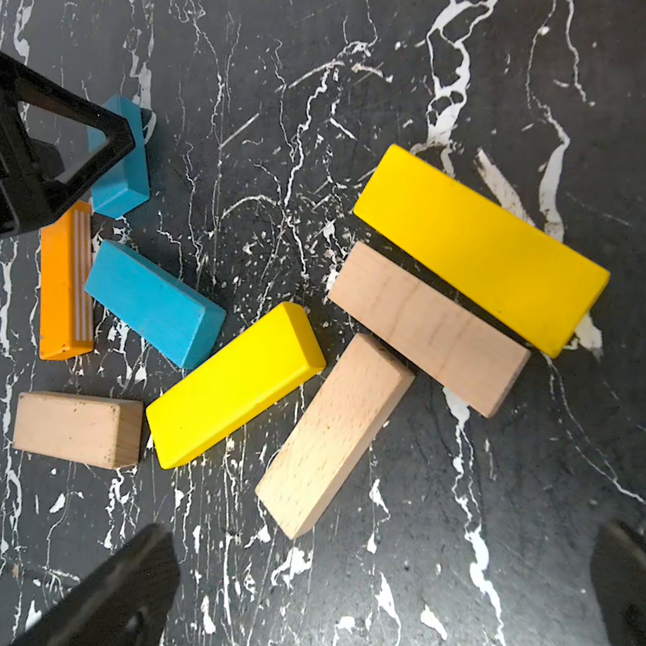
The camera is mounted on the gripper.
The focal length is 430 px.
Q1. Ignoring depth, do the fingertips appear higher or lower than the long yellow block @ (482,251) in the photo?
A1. lower

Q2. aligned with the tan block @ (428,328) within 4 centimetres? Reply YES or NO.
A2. YES

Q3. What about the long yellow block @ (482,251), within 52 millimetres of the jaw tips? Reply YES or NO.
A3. NO

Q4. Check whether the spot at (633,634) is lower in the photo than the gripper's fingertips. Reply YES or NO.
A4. YES

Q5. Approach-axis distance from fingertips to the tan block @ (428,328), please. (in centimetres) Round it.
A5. 7 centimetres

